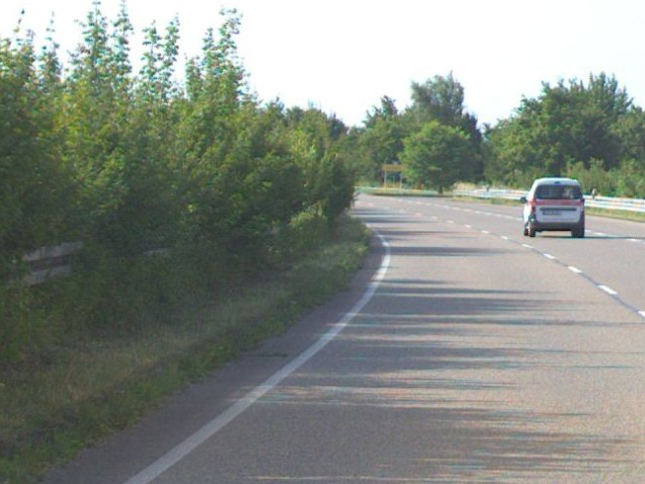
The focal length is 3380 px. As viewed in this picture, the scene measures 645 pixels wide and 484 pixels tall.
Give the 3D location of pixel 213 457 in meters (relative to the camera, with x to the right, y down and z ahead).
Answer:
(-0.61, 1.22, 19.32)

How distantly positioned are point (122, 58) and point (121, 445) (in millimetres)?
11239

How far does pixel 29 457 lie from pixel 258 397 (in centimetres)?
754

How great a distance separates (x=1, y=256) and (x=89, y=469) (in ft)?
5.84

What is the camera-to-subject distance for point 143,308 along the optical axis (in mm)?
30086

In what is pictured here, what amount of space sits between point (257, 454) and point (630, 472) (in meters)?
2.30

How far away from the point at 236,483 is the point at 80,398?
3.22m

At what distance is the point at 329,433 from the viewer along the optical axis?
70.1 ft

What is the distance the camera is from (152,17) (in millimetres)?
33752

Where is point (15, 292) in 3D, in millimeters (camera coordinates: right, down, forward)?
(-1970, 325, 21969)

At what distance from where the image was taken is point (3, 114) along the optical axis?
1971 centimetres

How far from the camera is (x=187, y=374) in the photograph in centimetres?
2413

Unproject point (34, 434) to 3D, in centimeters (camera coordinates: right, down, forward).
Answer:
(-153, 101, 1812)

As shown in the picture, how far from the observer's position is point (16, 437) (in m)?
17.9

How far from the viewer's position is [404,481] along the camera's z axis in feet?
58.8

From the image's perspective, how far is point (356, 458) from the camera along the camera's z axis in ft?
63.3

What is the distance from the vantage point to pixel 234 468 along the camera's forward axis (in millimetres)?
18591
